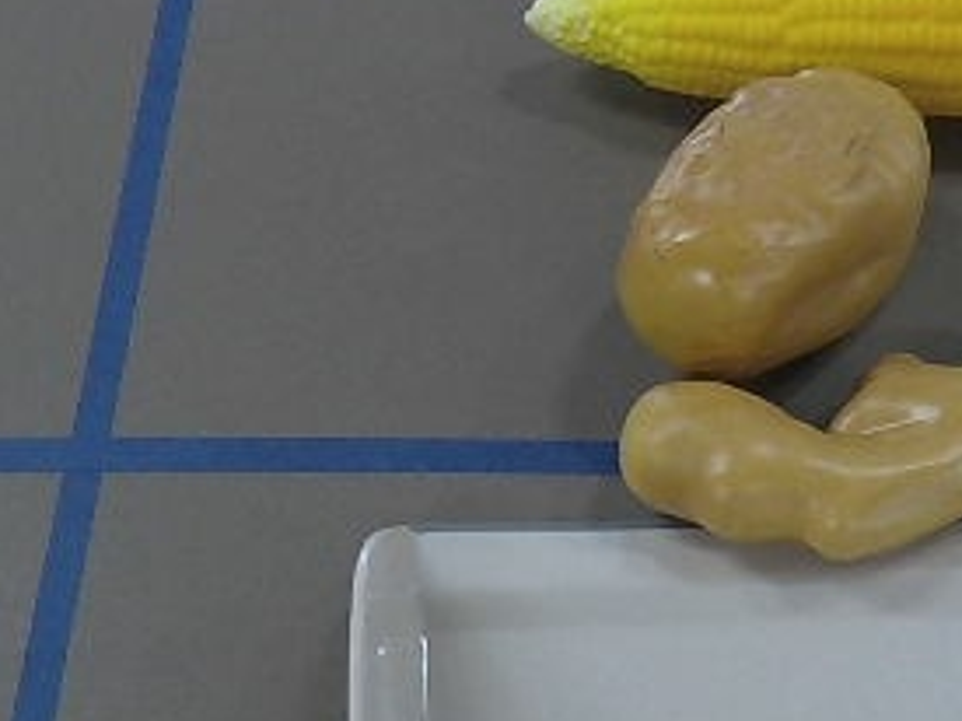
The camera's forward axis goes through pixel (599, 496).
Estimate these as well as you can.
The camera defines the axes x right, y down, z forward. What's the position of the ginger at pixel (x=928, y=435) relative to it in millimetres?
(76, -14, 377)
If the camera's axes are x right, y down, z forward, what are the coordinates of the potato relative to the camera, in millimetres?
(40, -61, 375)
